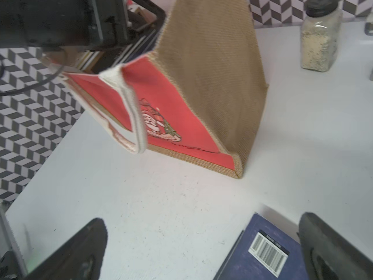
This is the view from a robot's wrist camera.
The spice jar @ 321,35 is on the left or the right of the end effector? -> Right
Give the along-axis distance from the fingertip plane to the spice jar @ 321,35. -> 10.5 inches
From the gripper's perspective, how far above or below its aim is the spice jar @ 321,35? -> Up by 2.3 inches
